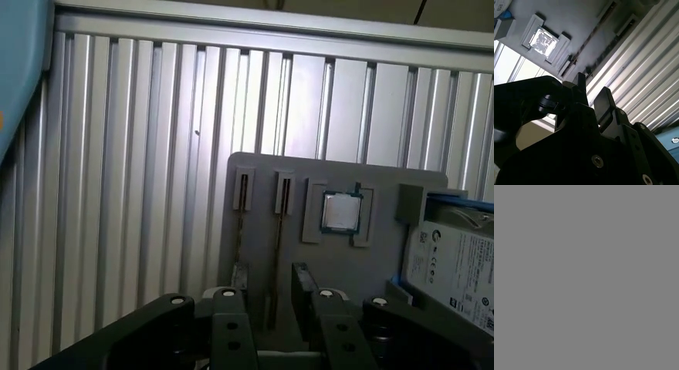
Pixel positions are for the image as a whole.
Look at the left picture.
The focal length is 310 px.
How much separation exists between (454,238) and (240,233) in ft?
0.553

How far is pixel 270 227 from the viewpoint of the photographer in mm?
281

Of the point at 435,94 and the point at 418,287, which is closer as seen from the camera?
the point at 418,287

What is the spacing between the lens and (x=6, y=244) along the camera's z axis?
28.8 centimetres

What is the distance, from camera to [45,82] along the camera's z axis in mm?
277

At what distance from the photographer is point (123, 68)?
0.910 feet

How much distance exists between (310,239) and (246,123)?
122 millimetres

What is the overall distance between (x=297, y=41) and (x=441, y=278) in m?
0.232

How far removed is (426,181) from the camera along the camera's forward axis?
0.281 m

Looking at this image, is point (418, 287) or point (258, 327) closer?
point (418, 287)

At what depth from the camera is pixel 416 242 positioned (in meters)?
0.265

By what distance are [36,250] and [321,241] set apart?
27.1 cm

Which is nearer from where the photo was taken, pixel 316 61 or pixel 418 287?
pixel 418 287

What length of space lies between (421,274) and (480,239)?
6.7 centimetres

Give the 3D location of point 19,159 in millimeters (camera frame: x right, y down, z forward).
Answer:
(-214, -28, 282)

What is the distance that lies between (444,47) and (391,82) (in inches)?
2.34

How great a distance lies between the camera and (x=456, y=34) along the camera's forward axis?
27.6cm

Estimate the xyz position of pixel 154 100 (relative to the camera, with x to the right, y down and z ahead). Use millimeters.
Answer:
(-87, -82, 281)

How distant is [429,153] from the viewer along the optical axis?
11.29 inches

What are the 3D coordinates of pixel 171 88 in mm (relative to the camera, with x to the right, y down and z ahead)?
(-70, -92, 279)

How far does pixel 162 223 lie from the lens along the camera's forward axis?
11.37 inches
